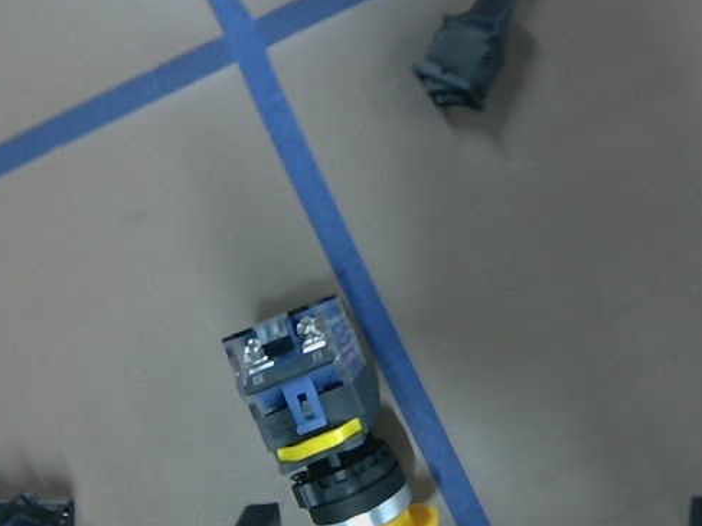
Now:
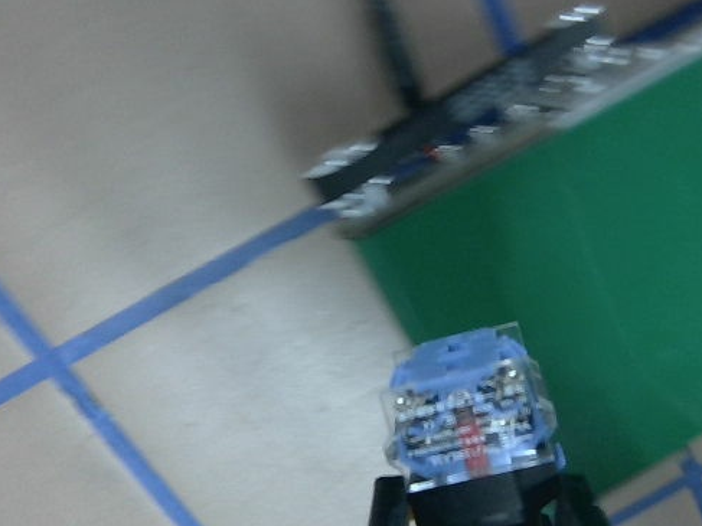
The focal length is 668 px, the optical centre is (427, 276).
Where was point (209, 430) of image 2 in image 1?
out of view
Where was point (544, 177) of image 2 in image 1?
out of view
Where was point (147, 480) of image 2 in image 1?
out of view
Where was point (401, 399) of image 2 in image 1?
moved
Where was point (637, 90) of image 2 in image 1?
out of view
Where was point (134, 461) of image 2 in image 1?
out of view
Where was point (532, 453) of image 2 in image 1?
moved
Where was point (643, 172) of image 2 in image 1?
out of view
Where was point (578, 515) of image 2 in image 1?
on the gripper
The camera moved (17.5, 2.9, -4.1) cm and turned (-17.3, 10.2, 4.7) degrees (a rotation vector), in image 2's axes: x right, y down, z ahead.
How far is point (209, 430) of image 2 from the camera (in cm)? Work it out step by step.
Match in image 1: out of view, so can't triangulate
Depth ≈ 32.0 cm
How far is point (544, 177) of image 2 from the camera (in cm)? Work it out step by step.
Match in image 1: out of view, so can't triangulate
Depth ≈ 23.2 cm
